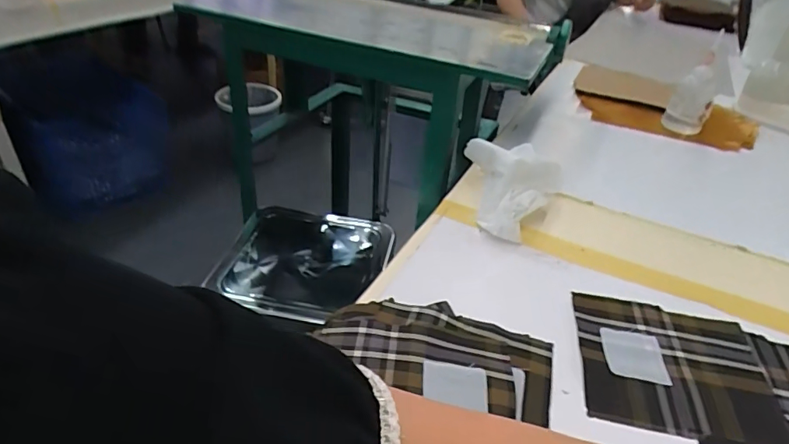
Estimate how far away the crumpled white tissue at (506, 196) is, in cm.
62.7
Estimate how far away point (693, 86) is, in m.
0.84
